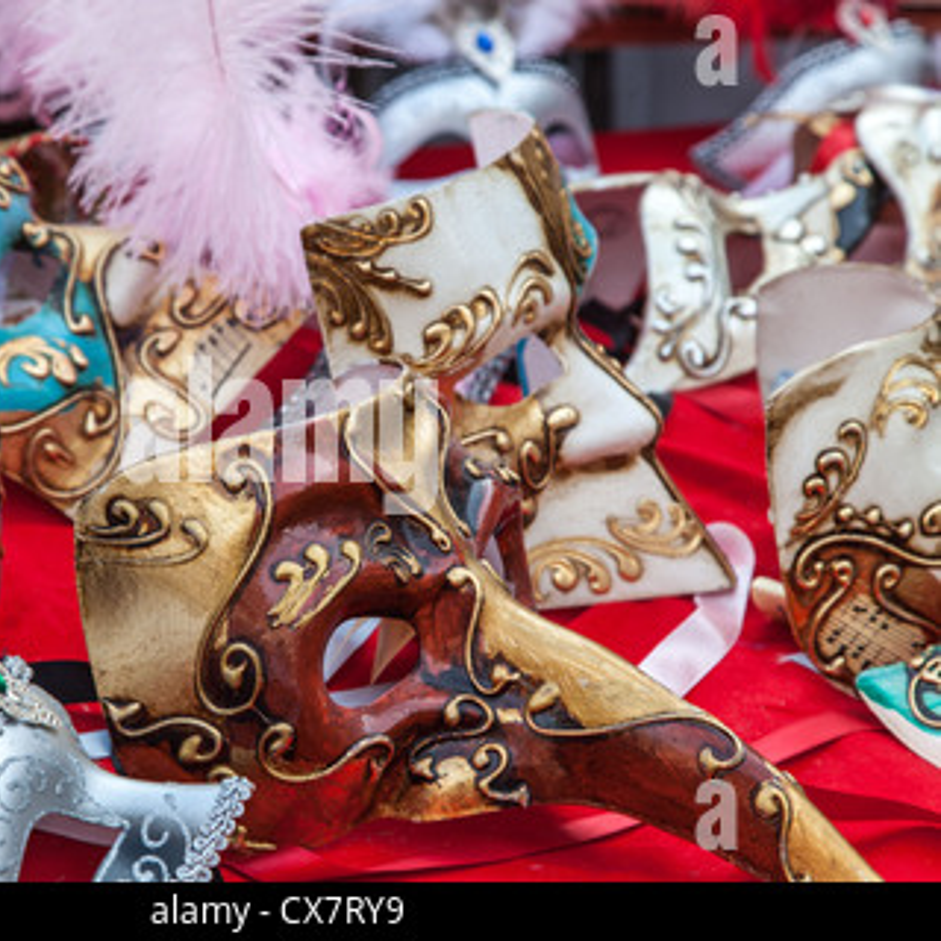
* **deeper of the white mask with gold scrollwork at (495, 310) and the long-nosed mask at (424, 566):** white mask with gold scrollwork
